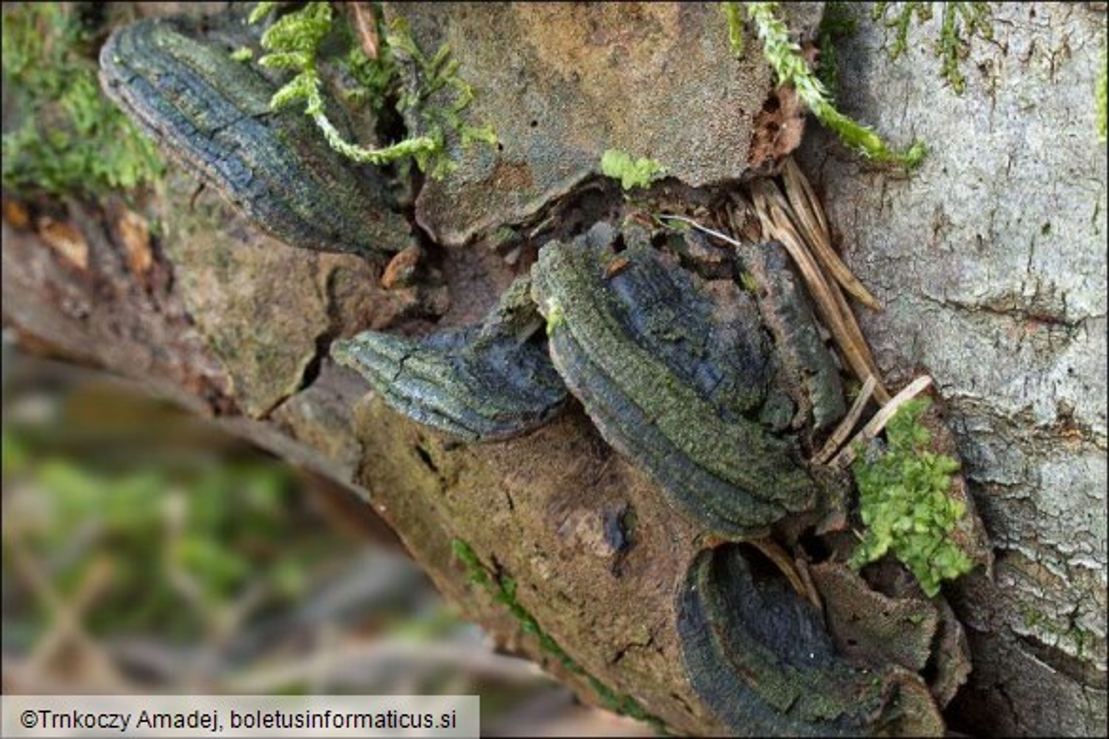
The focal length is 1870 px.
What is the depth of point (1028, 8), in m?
0.196
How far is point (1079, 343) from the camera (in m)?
0.205
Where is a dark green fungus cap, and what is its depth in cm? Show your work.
Position in the image: (245, 137)
Edge pixels: (112, 35), (397, 251)
Apparent size = sqrt((397 - 112)^2 + (251 - 35)^2) = 358 px
True size ≈ 4.3 cm
Depth = focal length * true size / apparent size = 1870 * 4.3 / 358 = 22.5 cm
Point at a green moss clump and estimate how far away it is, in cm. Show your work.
Position in the image: (910, 504)
Edge pixels: (897, 412), (926, 594)
Apparent size = sqrt((926 - 897)^2 + (594 - 412)^2) = 184 px
True size ≈ 2.2 cm
Depth = focal length * true size / apparent size = 1870 * 2.2 / 184 = 22.4 cm
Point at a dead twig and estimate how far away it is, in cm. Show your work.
Position in the image: (880, 419)
Edge pixels: (833, 465), (927, 376)
Apparent size = sqrt((927 - 833)^2 + (465 - 376)^2) = 129 px
True size ≈ 1.5 cm
Depth = focal length * true size / apparent size = 1870 * 1.5 / 129 = 21.7 cm
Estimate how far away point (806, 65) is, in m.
0.202
